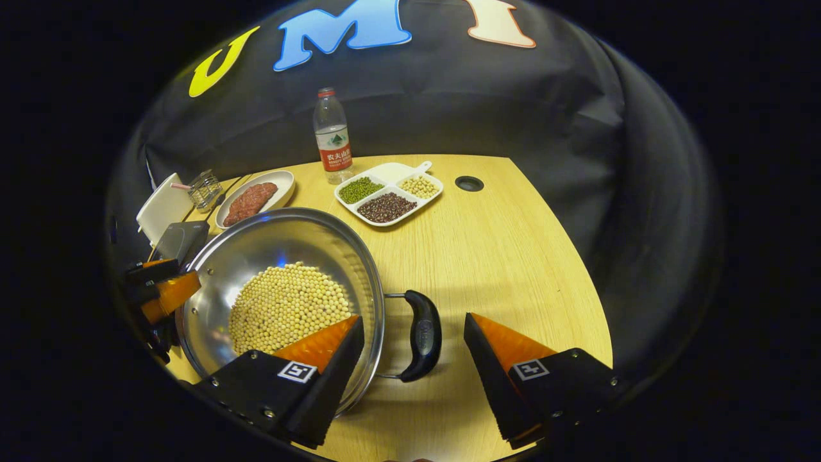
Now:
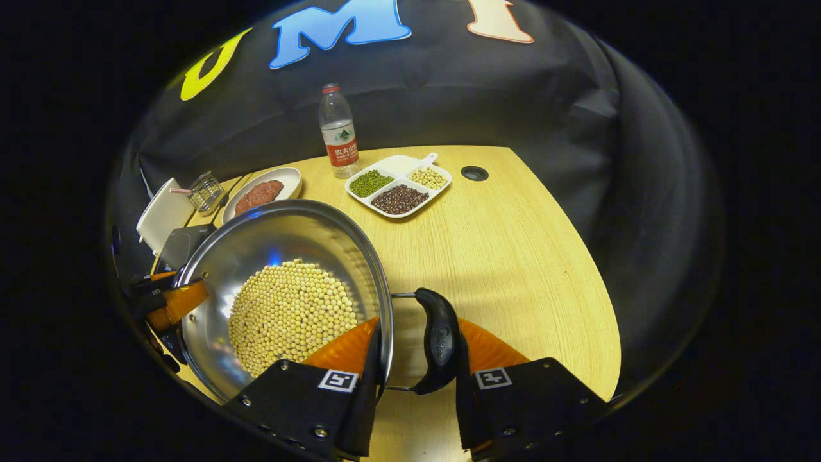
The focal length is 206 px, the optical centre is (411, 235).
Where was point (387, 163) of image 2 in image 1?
[379, 171]
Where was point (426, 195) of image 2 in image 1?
[414, 204]
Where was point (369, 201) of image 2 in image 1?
[355, 208]
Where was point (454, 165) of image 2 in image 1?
[448, 174]
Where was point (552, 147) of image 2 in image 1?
[553, 158]
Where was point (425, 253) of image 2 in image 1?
[406, 264]
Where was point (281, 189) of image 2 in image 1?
[275, 192]
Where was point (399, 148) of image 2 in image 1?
[395, 156]
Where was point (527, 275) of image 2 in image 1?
[515, 292]
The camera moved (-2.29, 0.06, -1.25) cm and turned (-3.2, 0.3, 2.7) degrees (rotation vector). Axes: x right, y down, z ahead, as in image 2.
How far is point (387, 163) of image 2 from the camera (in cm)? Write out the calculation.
Match in image 1: (379, 171)
Lens distortion: too large to triangulate
Estimated depth ≈ 38.8 cm
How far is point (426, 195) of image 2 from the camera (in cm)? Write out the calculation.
Match in image 1: (414, 204)
Lens distortion: small
With the camera's turn undone = (414, 204) rotated by (3.2, -0.3, -2.7) degrees = (411, 192)
Disparity in x = 411 − 426 = -15 px
Pixels from centre = 411 − 411 = 0 px
Depth = (focal length × move right − pixels from centre × move ahead) / disparity = (206 × (-2.29) − 0 × (-1.25)) / (-15) = (-471.74 − 0) / (-15) = -471.74 / (-15) = 31.4 cm
